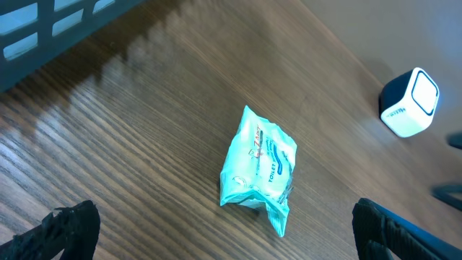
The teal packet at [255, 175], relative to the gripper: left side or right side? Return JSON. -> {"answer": "right"}
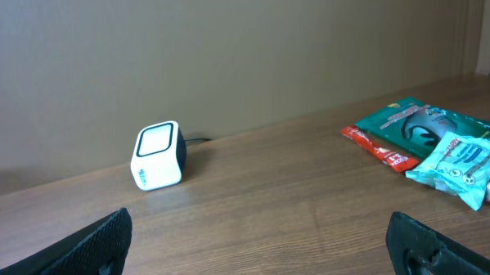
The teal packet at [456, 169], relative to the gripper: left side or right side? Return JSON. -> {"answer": "right"}
